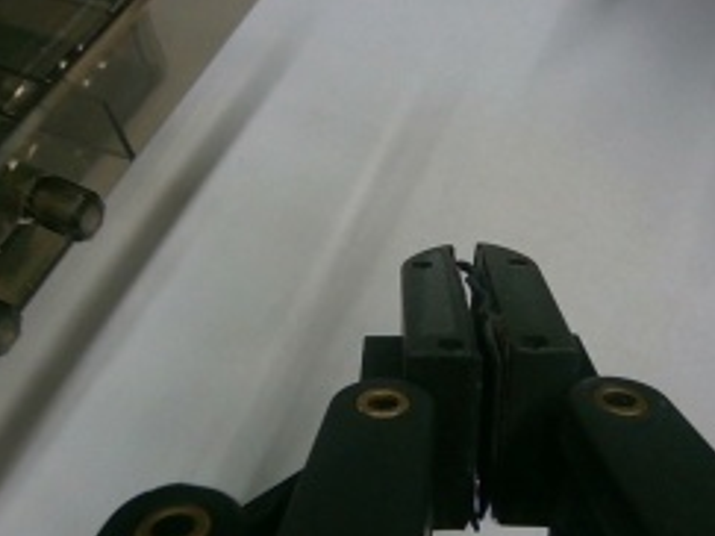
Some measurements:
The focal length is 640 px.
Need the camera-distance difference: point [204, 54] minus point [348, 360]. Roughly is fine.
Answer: -34 mm
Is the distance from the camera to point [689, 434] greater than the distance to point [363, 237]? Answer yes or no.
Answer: no
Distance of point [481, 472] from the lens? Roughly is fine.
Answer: 81 mm
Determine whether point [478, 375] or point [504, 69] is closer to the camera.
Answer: point [478, 375]
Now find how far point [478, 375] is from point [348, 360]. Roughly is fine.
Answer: 116 mm
